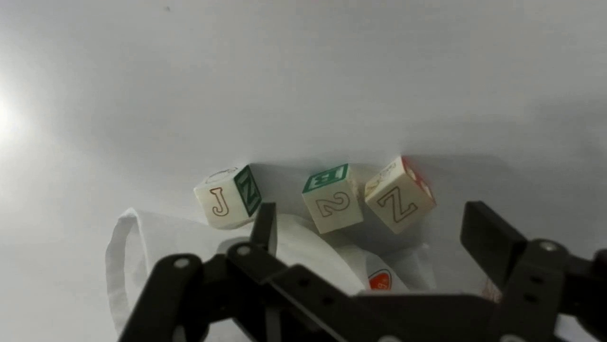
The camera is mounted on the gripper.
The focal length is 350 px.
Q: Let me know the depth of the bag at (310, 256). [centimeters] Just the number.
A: 21.2
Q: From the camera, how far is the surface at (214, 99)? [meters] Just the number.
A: 0.234
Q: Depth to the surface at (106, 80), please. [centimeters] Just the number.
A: 24.4
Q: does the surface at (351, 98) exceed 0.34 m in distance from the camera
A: Nope.
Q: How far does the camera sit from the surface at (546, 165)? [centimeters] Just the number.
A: 21.3
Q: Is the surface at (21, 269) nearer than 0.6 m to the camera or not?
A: Yep.
